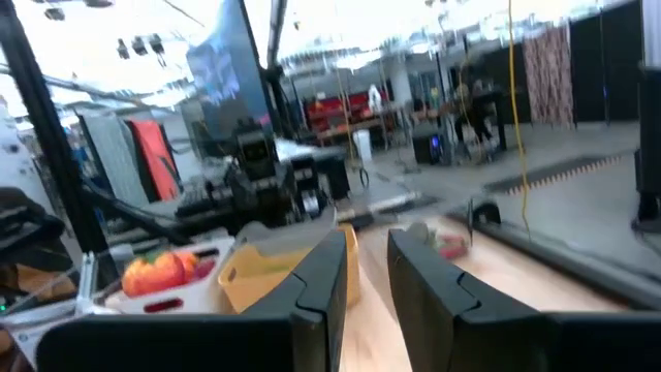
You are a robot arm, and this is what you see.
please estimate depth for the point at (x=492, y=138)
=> 497 cm
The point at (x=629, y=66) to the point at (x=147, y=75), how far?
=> 639 cm
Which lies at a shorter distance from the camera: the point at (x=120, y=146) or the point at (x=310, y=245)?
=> the point at (x=310, y=245)
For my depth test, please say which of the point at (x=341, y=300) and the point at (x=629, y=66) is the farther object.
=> the point at (x=629, y=66)
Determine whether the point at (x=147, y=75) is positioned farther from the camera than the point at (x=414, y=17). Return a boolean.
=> false
